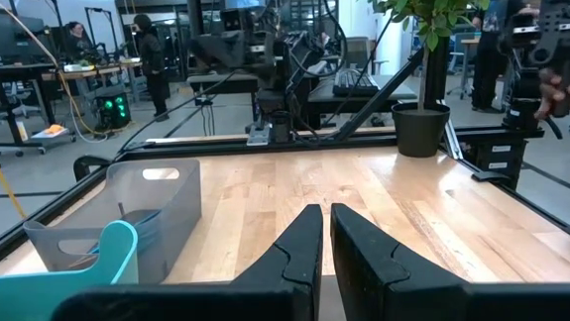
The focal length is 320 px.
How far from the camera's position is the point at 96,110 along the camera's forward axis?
4.338 metres

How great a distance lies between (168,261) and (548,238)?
18.27 inches

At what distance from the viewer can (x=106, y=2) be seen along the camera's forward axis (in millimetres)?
4656

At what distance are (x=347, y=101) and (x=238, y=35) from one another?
574 mm

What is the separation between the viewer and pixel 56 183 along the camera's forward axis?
9.286 ft

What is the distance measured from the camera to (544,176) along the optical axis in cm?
253.5

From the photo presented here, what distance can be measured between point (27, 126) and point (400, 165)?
15.091 ft

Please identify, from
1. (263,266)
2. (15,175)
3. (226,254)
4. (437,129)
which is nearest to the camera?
(263,266)

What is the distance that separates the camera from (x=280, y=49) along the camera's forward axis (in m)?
0.687

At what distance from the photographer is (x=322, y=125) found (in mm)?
1024

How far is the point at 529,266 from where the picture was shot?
34.7 cm

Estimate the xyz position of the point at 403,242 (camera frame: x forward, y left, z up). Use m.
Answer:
(0.402, -0.150, -0.103)

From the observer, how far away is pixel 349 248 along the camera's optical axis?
0.082m

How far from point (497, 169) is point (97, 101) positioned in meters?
4.752

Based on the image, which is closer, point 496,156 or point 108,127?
point 496,156

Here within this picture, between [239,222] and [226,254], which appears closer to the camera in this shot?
[226,254]

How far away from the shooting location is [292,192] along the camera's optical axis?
55.1 cm

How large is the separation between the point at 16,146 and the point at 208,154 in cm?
393.6

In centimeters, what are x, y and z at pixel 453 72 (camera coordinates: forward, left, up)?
(554.3, -297.1, 154.6)

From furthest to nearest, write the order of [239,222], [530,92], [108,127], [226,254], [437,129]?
[108,127] > [530,92] > [437,129] > [239,222] > [226,254]

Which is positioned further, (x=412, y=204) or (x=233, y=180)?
(x=233, y=180)

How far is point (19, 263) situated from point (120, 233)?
27.3 cm

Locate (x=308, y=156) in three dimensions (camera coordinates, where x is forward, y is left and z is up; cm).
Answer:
(72.4, -5.4, 1.0)
